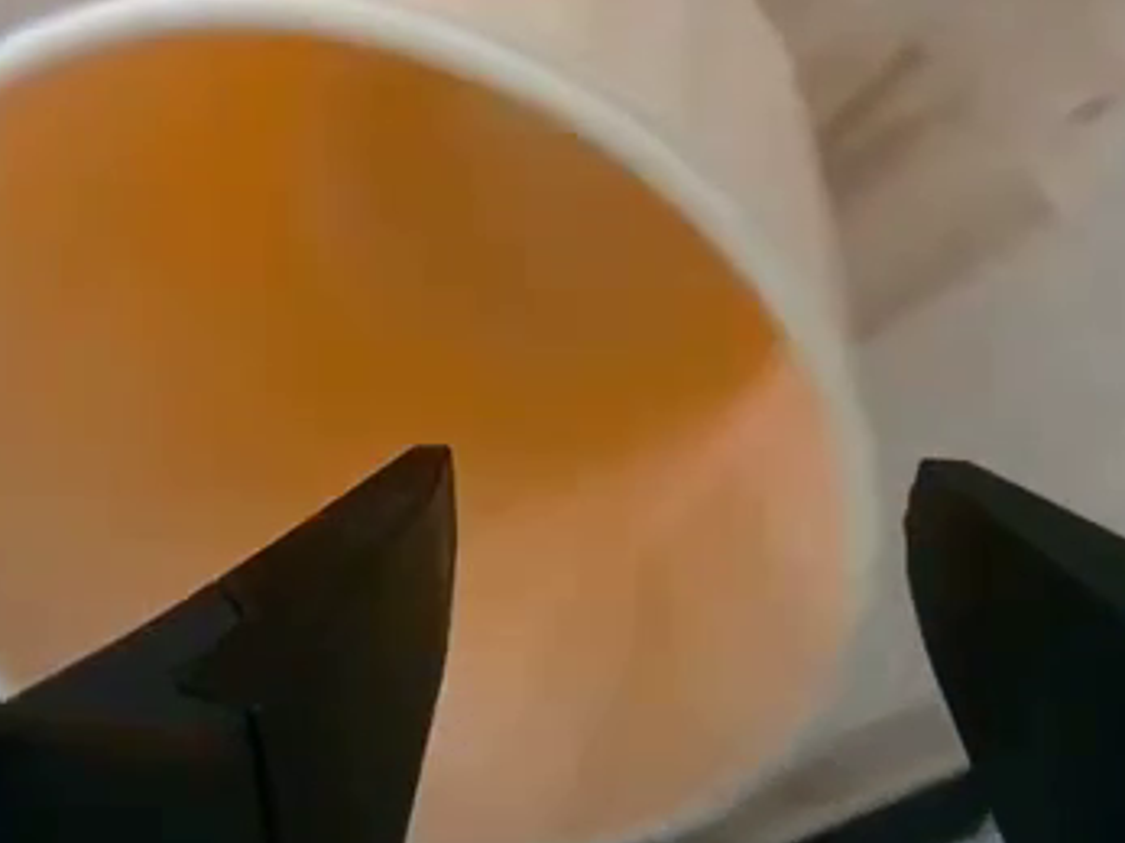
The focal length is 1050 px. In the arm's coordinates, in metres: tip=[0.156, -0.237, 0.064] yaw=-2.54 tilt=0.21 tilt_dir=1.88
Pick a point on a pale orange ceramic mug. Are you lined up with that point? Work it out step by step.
Pale orange ceramic mug: pixel (351, 335)
Where the gripper would land: (675, 154)
Error right in the image ≈ -0.054 m
Error up in the image ≈ -0.025 m
Image right, in the arm's axes = (cos(yaw), sin(yaw)) = (cos(-2.54), sin(-2.54)) = (-0.824, -0.566)
Image up, in the arm's axes = (-sin(yaw), cos(yaw)) = (0.566, -0.824)
Move = error right × image right + error up × image up = -0.054 × (-0.824, -0.566) + (-0.025) × (0.566, -0.824) = (0.030, 0.051) m
Target = tip + move = (0.156, -0.237) + (0.030, 0.051) = (0.186, -0.186) m
Length of the move = √(0.030² + 0.051²) = 0.059 m
Lined up (within 0.02 m)? 0.059 ≥ 0.02, so no
